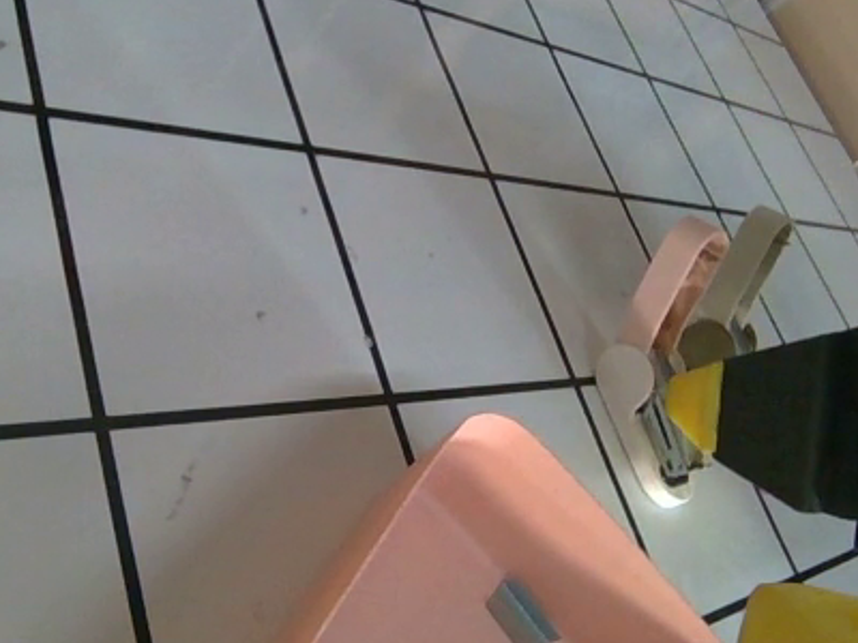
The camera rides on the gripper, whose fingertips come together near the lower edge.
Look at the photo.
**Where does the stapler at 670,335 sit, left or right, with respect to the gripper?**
right

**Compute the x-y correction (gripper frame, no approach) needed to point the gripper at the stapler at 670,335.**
0.128 m to the right, then 0.086 m down

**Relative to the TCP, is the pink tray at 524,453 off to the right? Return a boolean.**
True

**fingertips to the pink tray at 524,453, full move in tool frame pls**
0.049 m to the right, then 0.071 m down, then 0.133 m forward

